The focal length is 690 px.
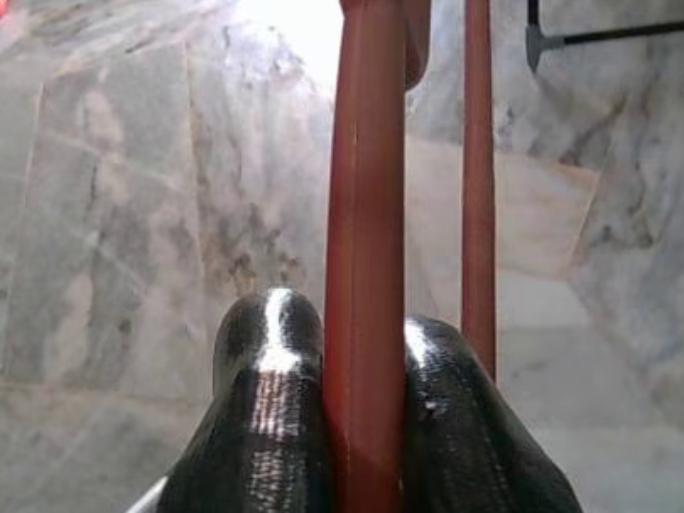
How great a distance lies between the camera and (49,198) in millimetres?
1145

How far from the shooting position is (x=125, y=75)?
1346mm

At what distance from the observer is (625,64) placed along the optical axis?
3.726 feet

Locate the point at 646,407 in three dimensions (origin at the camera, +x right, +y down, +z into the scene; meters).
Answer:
(0.340, 0.170, 0.780)

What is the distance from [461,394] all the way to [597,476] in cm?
75.4

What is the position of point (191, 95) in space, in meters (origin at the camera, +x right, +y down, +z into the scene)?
(-0.281, -0.299, 1.268)

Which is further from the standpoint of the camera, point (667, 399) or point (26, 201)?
point (26, 201)

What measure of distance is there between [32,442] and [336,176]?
90.9 centimetres

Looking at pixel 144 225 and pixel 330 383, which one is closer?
pixel 330 383

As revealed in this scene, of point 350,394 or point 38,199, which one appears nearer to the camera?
point 350,394

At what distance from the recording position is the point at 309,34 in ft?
4.380

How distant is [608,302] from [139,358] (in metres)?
0.612

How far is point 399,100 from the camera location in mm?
79

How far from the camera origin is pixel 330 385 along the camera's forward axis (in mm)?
68

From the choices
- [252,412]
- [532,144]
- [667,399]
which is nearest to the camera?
[252,412]

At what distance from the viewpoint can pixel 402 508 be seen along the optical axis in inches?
2.53

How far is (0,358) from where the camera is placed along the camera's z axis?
943 millimetres

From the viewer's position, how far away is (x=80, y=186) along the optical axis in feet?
3.777

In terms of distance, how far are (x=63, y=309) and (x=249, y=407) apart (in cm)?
100.3

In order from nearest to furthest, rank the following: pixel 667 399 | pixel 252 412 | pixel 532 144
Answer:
pixel 252 412 → pixel 667 399 → pixel 532 144

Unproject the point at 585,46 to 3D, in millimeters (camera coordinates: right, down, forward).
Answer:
(404, -350, 1181)

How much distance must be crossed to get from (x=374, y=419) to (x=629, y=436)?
0.784 meters

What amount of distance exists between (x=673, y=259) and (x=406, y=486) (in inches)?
36.55
